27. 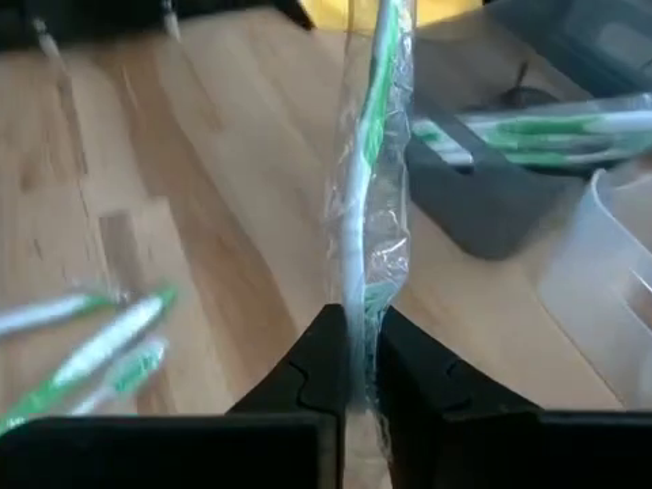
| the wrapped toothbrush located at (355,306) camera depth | 9 centimetres |
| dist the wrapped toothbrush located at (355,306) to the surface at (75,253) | 23 centimetres |
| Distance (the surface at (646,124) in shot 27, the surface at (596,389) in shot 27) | 16 centimetres |
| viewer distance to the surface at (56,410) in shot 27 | 21 centimetres |
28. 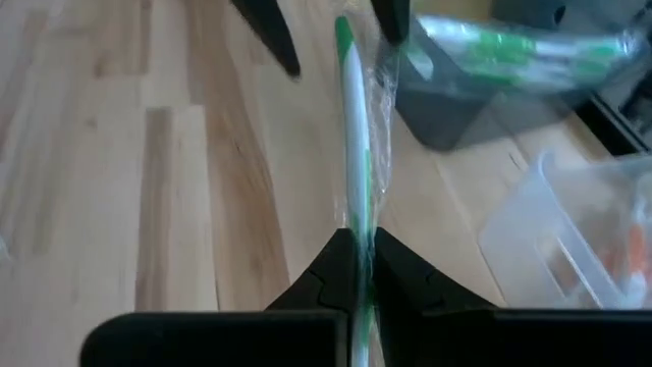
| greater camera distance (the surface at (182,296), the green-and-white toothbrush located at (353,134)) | The surface at (182,296) |
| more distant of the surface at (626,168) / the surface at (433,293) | The surface at (626,168) |
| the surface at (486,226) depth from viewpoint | 23 centimetres |
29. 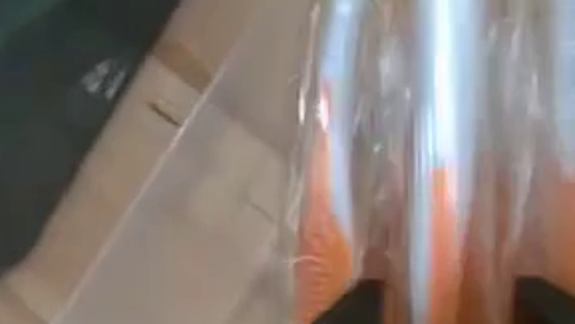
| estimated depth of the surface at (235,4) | 20 centimetres |
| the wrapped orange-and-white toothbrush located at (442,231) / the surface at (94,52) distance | 15 centimetres |
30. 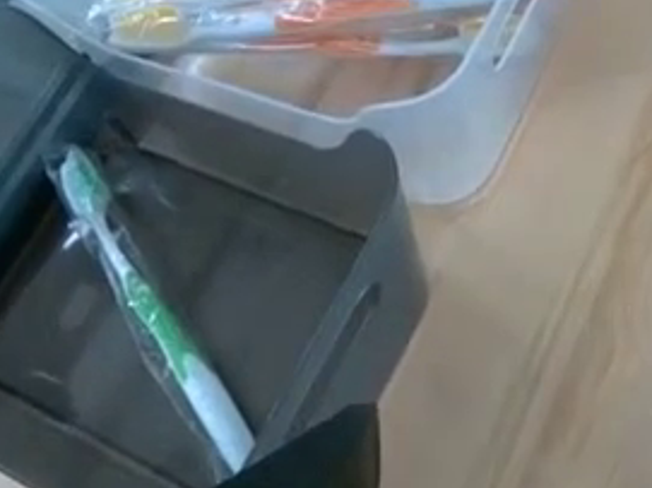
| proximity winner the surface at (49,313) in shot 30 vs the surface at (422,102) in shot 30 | The surface at (422,102) in shot 30 |
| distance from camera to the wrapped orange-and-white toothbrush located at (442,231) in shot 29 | 10 centimetres |
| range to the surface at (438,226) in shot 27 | 29 centimetres |
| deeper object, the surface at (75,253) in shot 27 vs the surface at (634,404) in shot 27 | The surface at (75,253) in shot 27 |
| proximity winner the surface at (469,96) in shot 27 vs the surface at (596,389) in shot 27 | The surface at (596,389) in shot 27 |
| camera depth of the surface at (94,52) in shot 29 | 21 centimetres |
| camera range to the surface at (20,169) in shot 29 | 21 centimetres |
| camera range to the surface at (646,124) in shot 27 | 26 centimetres |
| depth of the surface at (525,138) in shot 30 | 32 centimetres |
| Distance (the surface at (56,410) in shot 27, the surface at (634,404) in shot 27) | 28 centimetres |
